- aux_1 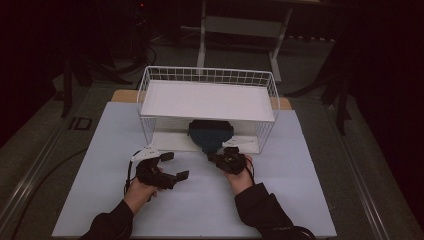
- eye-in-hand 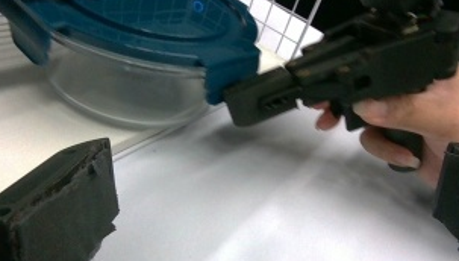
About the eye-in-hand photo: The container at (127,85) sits 204mm from the camera.
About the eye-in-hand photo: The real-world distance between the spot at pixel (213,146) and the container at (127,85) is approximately 77mm.
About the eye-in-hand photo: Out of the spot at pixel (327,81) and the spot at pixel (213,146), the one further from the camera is the spot at pixel (213,146).
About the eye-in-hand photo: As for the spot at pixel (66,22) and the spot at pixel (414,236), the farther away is the spot at pixel (414,236).
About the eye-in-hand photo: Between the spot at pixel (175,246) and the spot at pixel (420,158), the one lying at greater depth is the spot at pixel (420,158).
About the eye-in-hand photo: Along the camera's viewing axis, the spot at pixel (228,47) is 206mm out.
